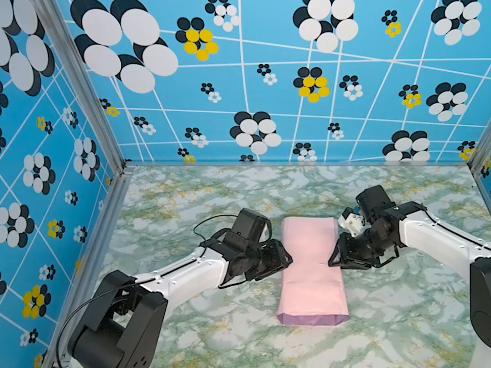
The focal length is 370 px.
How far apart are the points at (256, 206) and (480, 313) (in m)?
0.706
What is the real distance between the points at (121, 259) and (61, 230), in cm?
16.5
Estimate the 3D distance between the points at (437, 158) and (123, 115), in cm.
102.3
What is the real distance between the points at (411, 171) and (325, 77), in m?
0.429
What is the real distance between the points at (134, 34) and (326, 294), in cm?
79.4
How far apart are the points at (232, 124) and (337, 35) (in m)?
0.406
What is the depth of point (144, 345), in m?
0.469
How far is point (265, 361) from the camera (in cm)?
83.8
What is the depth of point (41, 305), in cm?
87.8
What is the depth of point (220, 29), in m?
0.934
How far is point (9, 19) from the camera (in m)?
0.771
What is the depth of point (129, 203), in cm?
112.9
